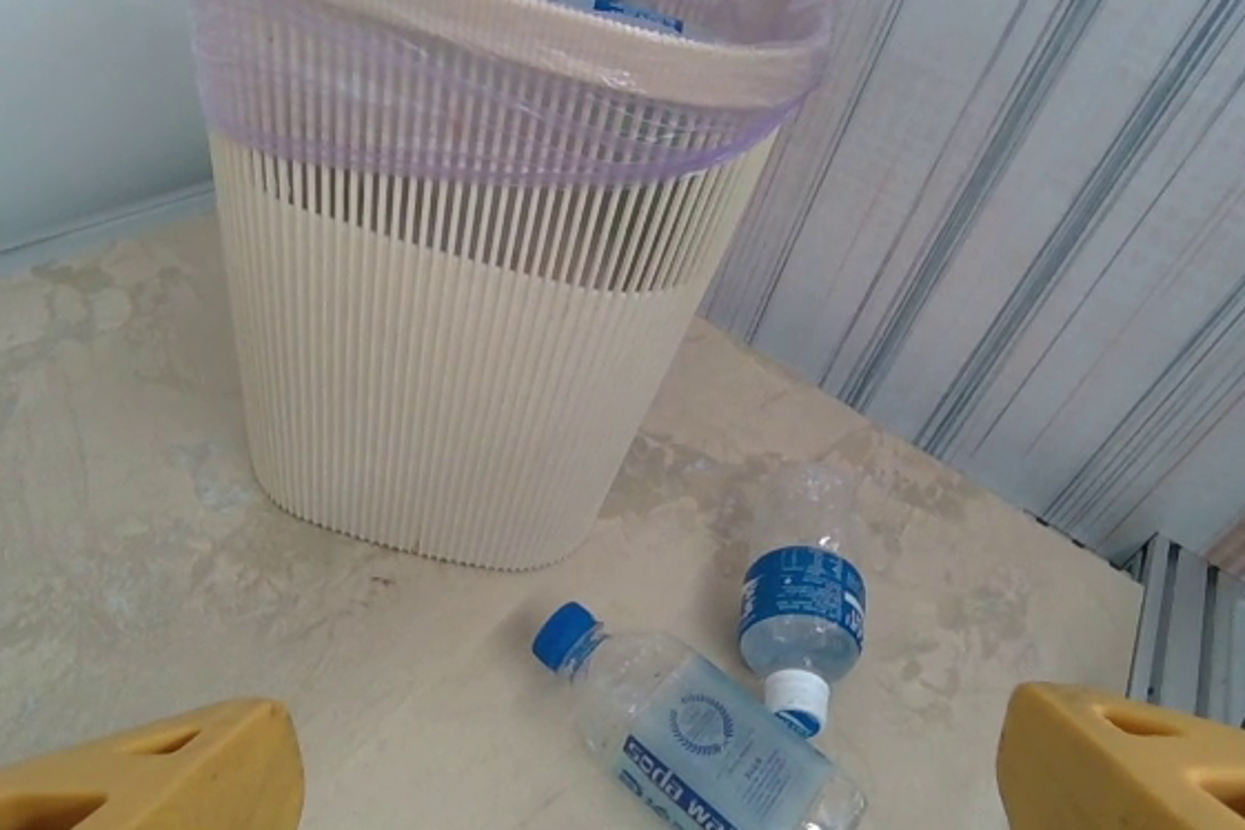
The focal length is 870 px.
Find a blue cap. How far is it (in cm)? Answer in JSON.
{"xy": [571, 622], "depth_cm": 41.2}
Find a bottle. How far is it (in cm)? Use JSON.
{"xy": [744, 788], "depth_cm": 36.0}
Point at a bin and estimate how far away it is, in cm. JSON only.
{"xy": [482, 183], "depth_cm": 30.3}
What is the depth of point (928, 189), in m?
0.643
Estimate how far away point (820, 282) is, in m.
0.723
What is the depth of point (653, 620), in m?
0.477
